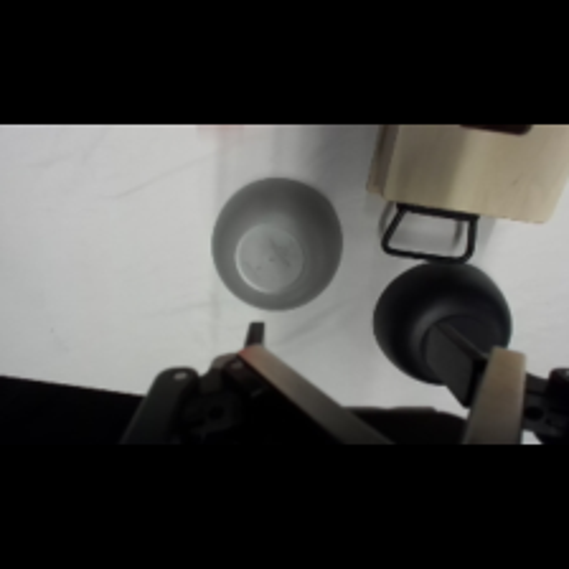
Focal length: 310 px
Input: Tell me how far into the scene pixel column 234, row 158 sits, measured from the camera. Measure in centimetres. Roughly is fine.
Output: 39 centimetres
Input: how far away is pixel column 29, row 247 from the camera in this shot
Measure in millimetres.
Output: 444 millimetres
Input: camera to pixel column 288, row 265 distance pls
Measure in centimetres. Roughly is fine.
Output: 36 centimetres
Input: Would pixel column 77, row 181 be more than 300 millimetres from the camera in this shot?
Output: yes
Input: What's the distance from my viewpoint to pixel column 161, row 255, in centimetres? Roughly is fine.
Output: 44 centimetres
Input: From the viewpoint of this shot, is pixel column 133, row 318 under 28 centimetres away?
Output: no
